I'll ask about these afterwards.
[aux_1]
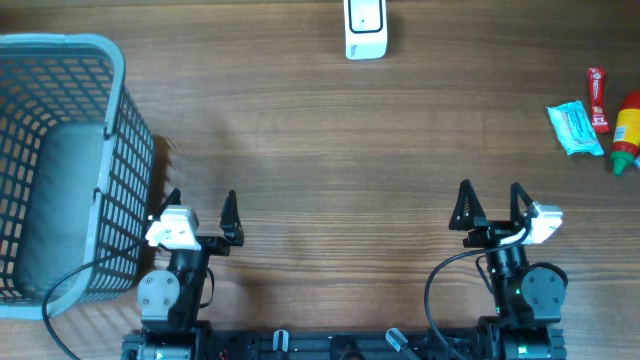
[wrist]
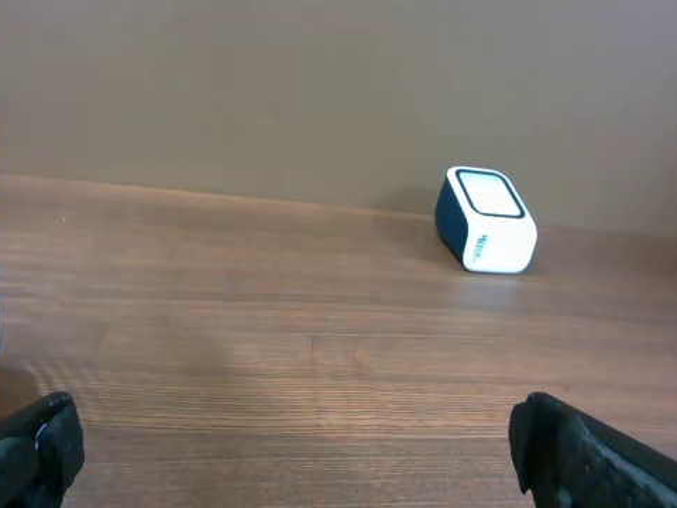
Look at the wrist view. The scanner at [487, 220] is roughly 4.7 inches across.
